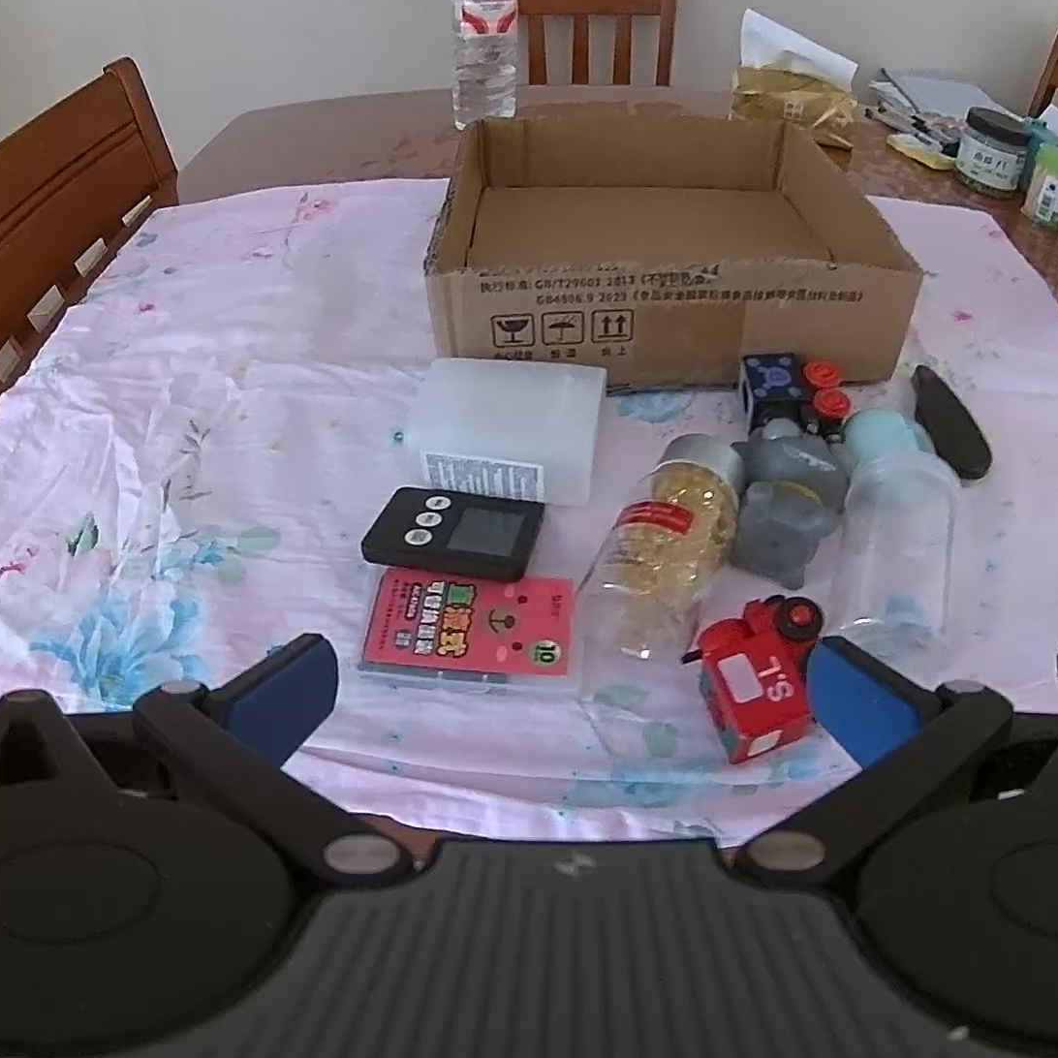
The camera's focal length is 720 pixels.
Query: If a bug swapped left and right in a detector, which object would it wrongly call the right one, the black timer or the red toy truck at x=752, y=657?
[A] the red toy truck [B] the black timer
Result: [B]
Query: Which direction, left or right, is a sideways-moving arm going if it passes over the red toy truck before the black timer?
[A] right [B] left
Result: [B]
